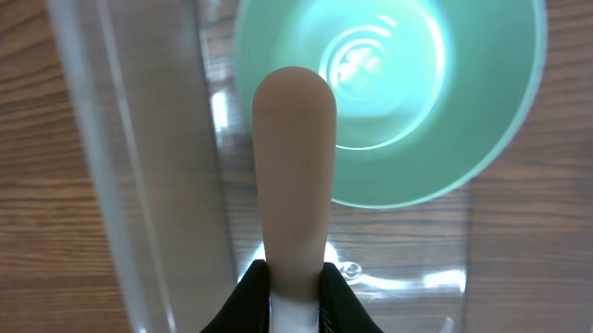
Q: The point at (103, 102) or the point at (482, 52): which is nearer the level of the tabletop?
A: The point at (103, 102)
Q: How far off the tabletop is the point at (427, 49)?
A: 0.020m
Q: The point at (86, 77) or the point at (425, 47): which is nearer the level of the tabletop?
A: The point at (86, 77)
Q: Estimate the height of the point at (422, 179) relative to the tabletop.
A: 0.054m
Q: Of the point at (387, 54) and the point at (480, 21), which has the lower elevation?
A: The point at (387, 54)
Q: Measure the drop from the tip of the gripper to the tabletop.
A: 0.103m
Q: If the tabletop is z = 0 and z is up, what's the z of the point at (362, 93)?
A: 0.018m
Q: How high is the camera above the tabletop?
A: 0.187m
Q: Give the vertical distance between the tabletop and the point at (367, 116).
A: 0.019m
